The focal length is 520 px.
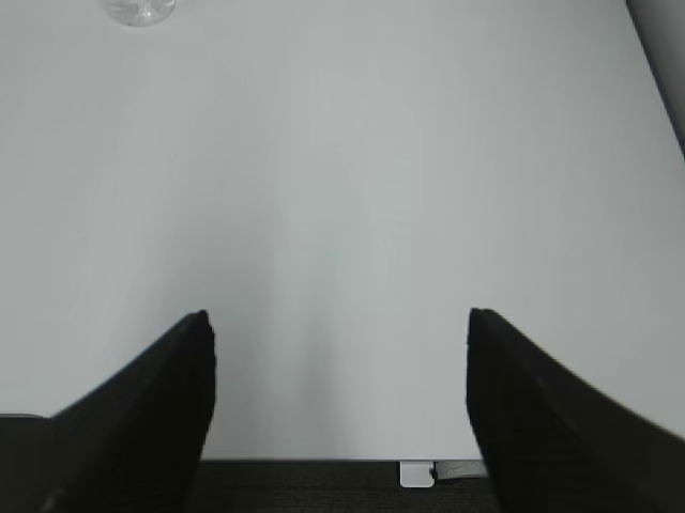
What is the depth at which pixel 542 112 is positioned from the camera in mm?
426

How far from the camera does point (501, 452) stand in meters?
0.100

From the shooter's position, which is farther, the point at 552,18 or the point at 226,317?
the point at 552,18

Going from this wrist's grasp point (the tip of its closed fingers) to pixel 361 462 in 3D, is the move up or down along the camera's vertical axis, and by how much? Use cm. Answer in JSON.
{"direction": "down", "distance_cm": 10.6}

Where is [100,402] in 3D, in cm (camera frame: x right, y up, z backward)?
(-3.8, -2.6, -8.2)

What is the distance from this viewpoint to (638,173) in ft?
1.327

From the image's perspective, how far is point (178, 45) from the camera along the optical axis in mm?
438

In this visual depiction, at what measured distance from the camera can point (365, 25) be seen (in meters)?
0.460

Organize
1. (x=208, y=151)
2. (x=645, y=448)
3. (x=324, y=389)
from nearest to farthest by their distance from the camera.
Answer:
1. (x=645, y=448)
2. (x=324, y=389)
3. (x=208, y=151)

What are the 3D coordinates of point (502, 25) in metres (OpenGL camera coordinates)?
(0.139, 0.188, -0.468)

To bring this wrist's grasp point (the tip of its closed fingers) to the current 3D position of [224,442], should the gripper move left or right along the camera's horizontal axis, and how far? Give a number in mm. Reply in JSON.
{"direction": "left", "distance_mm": 68}

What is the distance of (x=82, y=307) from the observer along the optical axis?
13.16 inches

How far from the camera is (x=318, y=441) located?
0.307 m

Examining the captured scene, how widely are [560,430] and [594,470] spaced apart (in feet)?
0.034

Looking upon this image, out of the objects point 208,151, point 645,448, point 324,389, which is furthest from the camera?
point 208,151

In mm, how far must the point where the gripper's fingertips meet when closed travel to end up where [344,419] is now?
209

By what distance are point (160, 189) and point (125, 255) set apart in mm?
54

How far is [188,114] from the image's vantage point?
407 mm

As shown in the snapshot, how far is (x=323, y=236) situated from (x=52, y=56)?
0.269m

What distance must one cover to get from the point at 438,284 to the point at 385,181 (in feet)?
0.289

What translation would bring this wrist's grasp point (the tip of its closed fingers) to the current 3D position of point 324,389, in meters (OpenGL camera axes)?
(-0.011, -0.067, -0.199)

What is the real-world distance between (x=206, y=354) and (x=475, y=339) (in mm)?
57

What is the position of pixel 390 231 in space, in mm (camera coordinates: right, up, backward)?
(32, 4, -371)

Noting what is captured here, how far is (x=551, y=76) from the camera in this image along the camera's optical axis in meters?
0.445

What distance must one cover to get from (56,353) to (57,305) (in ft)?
0.102

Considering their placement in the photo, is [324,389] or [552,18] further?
[552,18]
